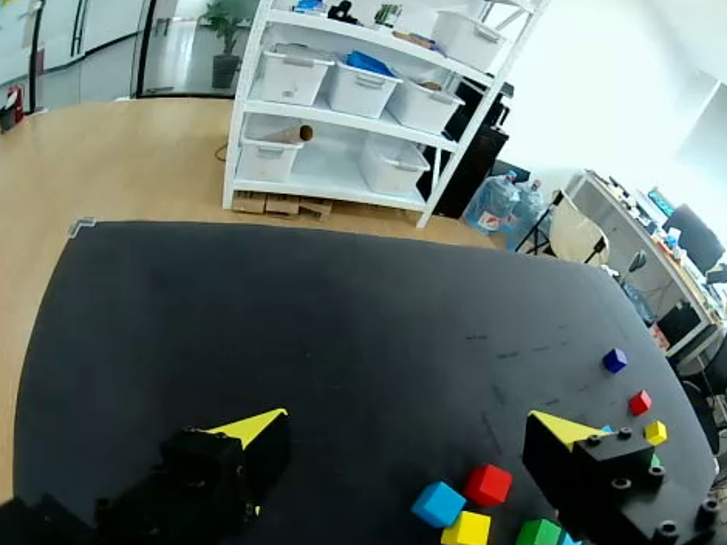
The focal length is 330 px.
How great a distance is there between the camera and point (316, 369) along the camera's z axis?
0.30 meters

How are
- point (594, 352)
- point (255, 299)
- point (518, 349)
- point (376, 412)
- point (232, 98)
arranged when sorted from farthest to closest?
point (232, 98) > point (594, 352) > point (518, 349) > point (255, 299) > point (376, 412)

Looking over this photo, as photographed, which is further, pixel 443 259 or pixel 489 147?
pixel 489 147

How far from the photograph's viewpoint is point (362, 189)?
1683 mm

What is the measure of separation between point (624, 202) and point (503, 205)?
114.3 cm

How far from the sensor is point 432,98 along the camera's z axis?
1.34 meters

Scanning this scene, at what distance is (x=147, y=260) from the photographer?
0.32 meters

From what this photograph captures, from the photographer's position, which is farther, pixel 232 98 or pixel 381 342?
pixel 232 98

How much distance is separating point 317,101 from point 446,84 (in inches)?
33.34

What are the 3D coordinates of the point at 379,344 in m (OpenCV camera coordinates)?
(0.017, 0.077, 0.344)

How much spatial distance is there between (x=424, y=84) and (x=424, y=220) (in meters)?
0.79

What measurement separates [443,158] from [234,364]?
5.703 ft

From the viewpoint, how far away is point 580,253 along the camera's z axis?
1.40m

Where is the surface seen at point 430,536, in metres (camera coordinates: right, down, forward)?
(0.050, 0.225, 0.207)

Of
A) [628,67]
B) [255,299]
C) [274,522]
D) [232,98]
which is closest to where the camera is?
[274,522]

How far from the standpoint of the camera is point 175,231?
36.1 cm

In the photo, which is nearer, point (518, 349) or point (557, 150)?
point (518, 349)

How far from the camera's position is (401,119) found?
142.7cm

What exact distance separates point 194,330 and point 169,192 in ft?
5.04

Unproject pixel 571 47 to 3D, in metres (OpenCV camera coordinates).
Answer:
(1.344, -1.614, 1.500)

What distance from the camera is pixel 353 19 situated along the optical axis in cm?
118.8

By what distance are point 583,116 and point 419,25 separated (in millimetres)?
1493

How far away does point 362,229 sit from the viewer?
169.7 centimetres
